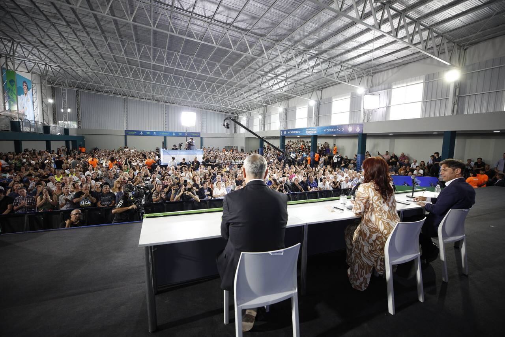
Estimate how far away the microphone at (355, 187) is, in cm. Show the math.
Opposite edges: (362, 177), (350, 195)
Real size across the view ~ 30.9 cm
Size in the image = sqrt((362 - 350)**2 + (195 - 177)**2) = 22 px
Focal length ~ 220 px
Distance = focal length * real size / size in the image = 220 * 30.9 / 22 = 309.0 cm
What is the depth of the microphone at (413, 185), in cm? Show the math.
Opposite edges: (413, 174), (412, 197)
Real size across the view ~ 34.5 cm
Size in the image = sqrt((413 - 412)**2 + (197 - 174)**2) = 23 px
Distance = focal length * real size / size in the image = 220 * 34.5 / 23 = 330.0 cm
